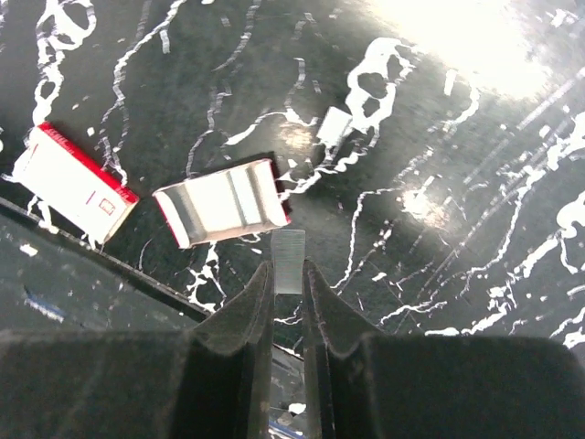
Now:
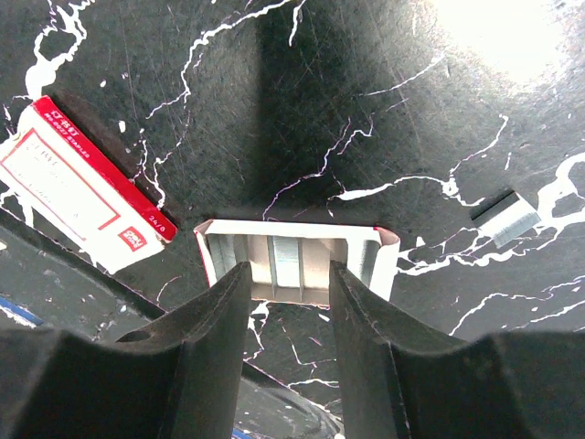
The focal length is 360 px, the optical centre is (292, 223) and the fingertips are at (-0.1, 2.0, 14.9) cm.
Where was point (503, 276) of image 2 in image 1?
[361, 176]
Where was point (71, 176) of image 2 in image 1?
[64, 169]
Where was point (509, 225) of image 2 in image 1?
[341, 132]
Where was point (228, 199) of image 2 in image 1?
[163, 166]
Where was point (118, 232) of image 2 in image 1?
[98, 204]
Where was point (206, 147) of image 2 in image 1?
[140, 131]
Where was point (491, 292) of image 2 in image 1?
[360, 192]
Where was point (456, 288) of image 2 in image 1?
[335, 195]
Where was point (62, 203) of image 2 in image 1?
[62, 191]
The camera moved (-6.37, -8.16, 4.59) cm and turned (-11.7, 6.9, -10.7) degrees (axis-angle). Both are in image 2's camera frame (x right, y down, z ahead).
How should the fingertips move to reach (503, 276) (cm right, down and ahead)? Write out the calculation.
Same point in image 1: (361, 176)
Lens distortion: small
With the camera's turn undone = (361, 176) rotated by (11.7, -6.9, 10.7) degrees = (334, 110)
Disparity in x = 334 - 503 = -169 px
Pixels from centre = 334 - 292 = 42 px
Depth = (focal length × move right - pixels from centre × move ahead) / disparity = (360 × (-6.37) - 42 × 4.59) / (-169) = (-2293.2 - 192.78) / (-169) = -2485.98 / (-169) = 14.7 cm
Right of the camera = (x - centre x) × depth / focal length = (503 - 292) × 14.7 / 360 = 8.6 cm
Down from the camera = (y - centre y) × depth / focal length = (276 - 223) × 14.7 / 360 = 2.2 cm
Offset = (right, down, depth) - fingertips = (8.6, 2.2, 14.7) - (-0.1, 2.0, 14.9) = (8.7, 0.2, -0.2) cm
Between the fingers? no
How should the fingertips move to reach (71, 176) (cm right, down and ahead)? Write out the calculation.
Same point in image 1: (64, 169)
Lens distortion: small
With the camera's turn undone = (64, 169) rotated by (11.7, -6.9, 10.7) degrees = (3, 27)
Disparity in y = 27 - 176 = -149 px
Pixels from centre = 27 - 223 = -196 px
Depth = (focal length × move down - pixels from centre × move ahead) / disparity = (360 × (-8.16) - (-196) × 4.59) / (-149) = (-2937.6 - (-899.64)) / (-149) = -2037.96 / (-149) = 13.7 cm
Right of the camera = (x - centre x) × depth / focal length = (71 - 292) × 13.7 / 360 = -8.4 cm
Down from the camera = (y - centre y) × depth / focal length = (176 - 223) × 13.7 / 360 = -1.8 cm
Offset = (right, down, depth) - fingertips = (-8.4, -1.8, 13.7) - (-0.1, 2.0, 14.9) = (-8.3, -3.8, -1.2) cm
Between the fingers? no
